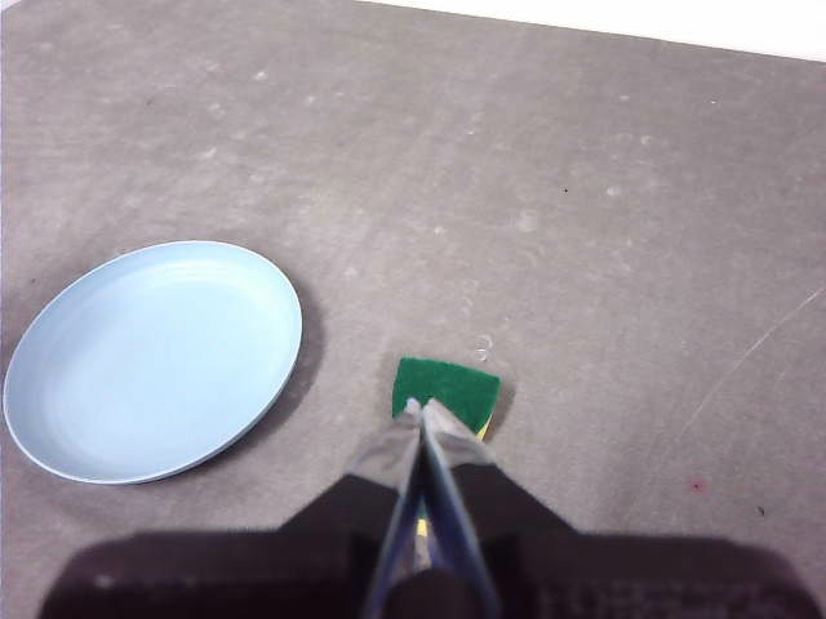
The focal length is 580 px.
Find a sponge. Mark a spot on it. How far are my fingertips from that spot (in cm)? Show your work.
Where the fingertips would meet: at (422, 419), depth ≈ 13.4 cm
Sponge: at (466, 390), depth ≈ 36.4 cm
Ahead = object depth − fingertip depth = 36.4 − 13.4 = 23.0 cm
Right of the fingertips ≈ 2.7 cm
Down from the fingertips ≈ 2.6 cm
Distance = √(ahead² + right² + down²) = √(23.0² + 2.7² + 2.6²) = 23.3 cm
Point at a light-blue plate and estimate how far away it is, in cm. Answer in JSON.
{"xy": [159, 357], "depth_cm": 42.4}
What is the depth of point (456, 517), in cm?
8.8
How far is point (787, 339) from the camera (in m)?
0.414
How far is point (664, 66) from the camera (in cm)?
63.7
